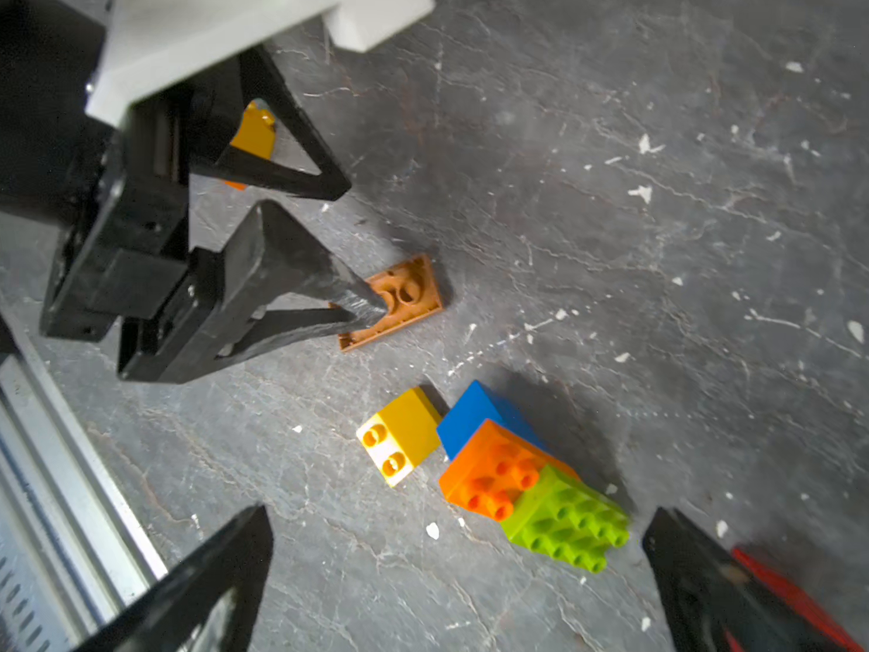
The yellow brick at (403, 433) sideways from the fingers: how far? Left 0.033 metres.
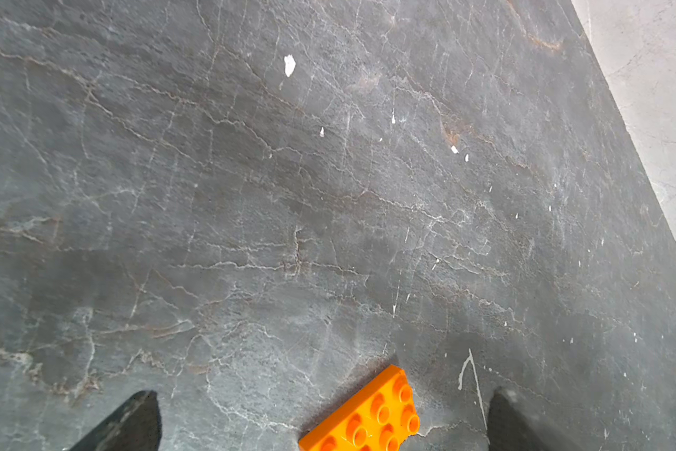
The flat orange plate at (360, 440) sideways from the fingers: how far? Right 0.018 metres.
